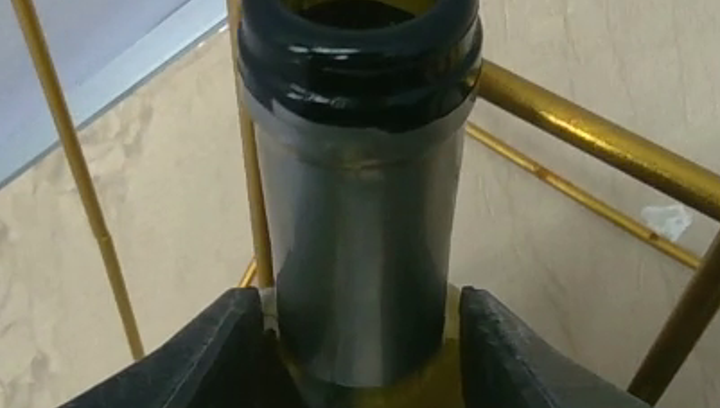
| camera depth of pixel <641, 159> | 3.8 inches |
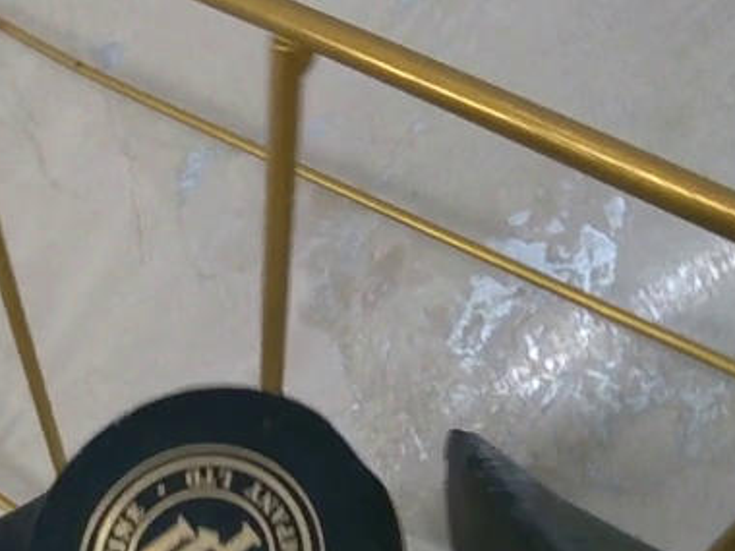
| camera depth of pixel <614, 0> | 12.2 inches |
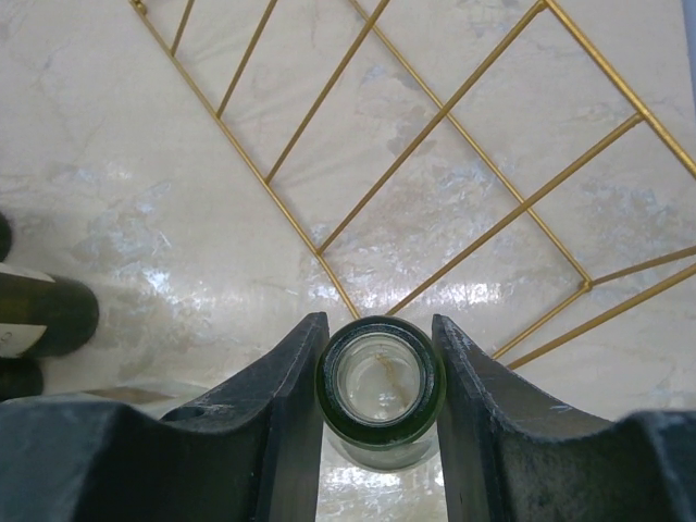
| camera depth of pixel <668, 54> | 18.1 inches |
